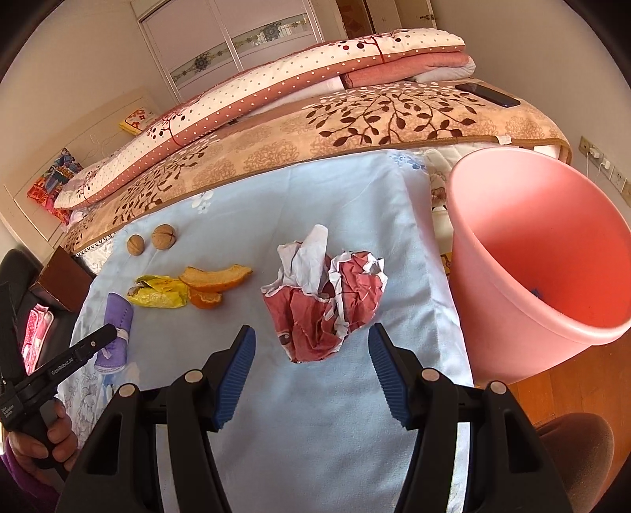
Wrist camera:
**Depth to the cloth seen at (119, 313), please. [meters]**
0.216

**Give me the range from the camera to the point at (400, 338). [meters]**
0.137

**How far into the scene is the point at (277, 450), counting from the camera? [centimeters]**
11.7

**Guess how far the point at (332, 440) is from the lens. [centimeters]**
11.4

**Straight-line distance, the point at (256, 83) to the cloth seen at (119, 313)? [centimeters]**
57.7

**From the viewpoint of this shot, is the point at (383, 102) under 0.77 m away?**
yes

